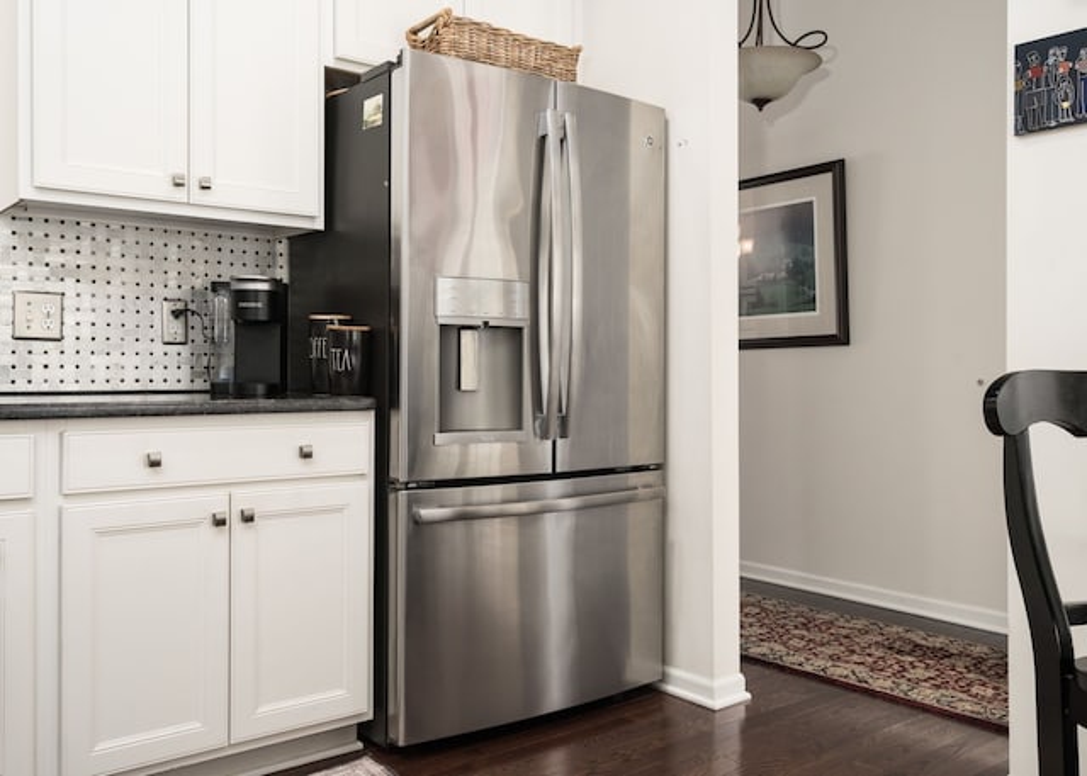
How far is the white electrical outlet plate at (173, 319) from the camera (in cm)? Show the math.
Edges: (175, 298), (174, 345)
Real span ~ 13.3 cm
Span in the image = sqrt((175 - 174)**2 + (345 - 298)**2) = 47 px
Focal length ~ 960 px
Depth = focal length * real span / span in the image = 960 * 13.3 / 47 = 271.7 cm
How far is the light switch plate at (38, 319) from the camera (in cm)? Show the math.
Edges: (12, 316), (63, 316)
Real span ~ 13.4 cm
Span in the image = 63 - 12 = 51 px
Depth = focal length * real span / span in the image = 960 * 13.4 / 51 = 252.2 cm
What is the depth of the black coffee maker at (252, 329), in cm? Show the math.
Edges: (248, 275), (248, 398)
Real span ~ 32.7 cm
Span in the image = 398 - 275 = 123 px
Depth = focal length * real span / span in the image = 960 * 32.7 / 123 = 255.2 cm
